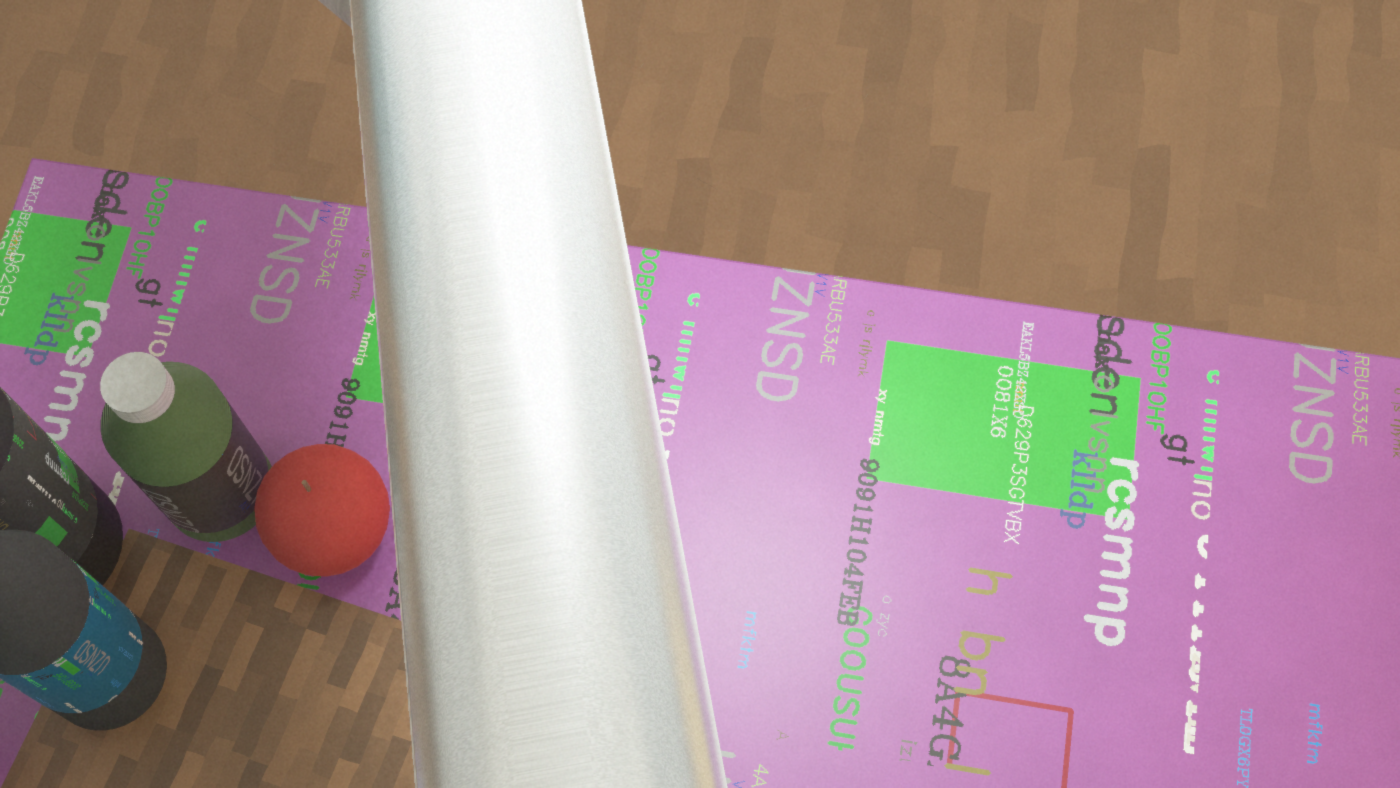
Q: I'm wondering how far the bottle at (x=182, y=445) is from the surface at (x=185, y=515). Measure in cm. Roughly is fine.
A: That's roughly 7 centimetres.
Q: Is the bottle at (x=182, y=445) nearer than 170 centimetres to the camera or not?
A: Yes.
Q: Which one is farther, camera-wise: the surface at (x=523, y=687) or the surface at (x=1293, y=482)?
A: It's the surface at (x=1293, y=482).
